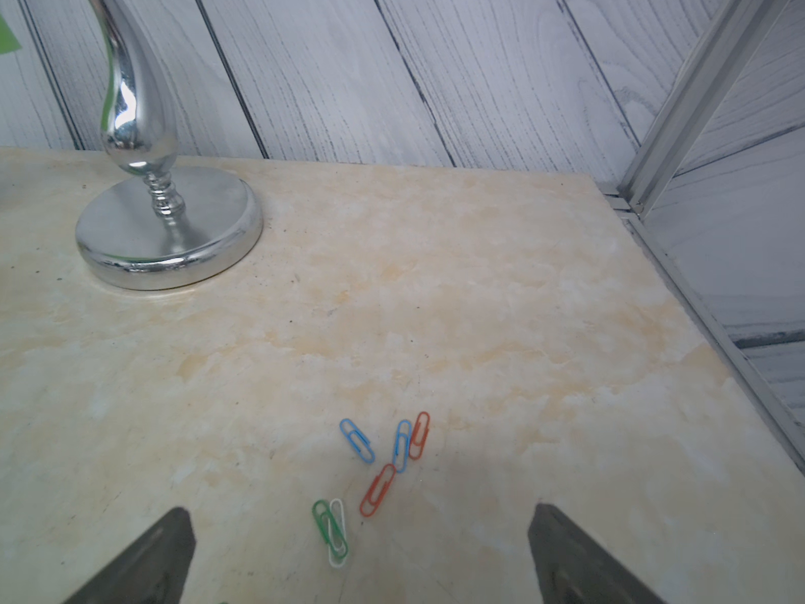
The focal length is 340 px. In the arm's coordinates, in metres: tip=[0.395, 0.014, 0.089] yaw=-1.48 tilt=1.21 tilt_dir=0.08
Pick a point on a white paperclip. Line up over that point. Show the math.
White paperclip: pixel (338, 564)
Spot straight below the gripper: (362, 569)
Offset right in the image ≈ -0.011 m
Offset up in the image ≈ 0.001 m
Image right, in the arm's axes = (cos(yaw), sin(yaw)) = (cos(-1.48), sin(-1.48)) = (0.091, -0.996)
Image up, in the arm's axes = (-sin(yaw), cos(yaw)) = (0.996, 0.091)
Move = offset right · image right + offset up · image up = -0.011 · (0.091, -0.996) + 0.001 · (0.996, 0.091) = (0.000, 0.011) m
New position = tip + move = (0.395, 0.014) + (0.000, 0.011) = (0.395, 0.025) m
Length of the move = √(0.000² + 0.011²) = 0.011 m
Lined up before moving (within 0.02 m)? 0.011 < 0.02, so yes
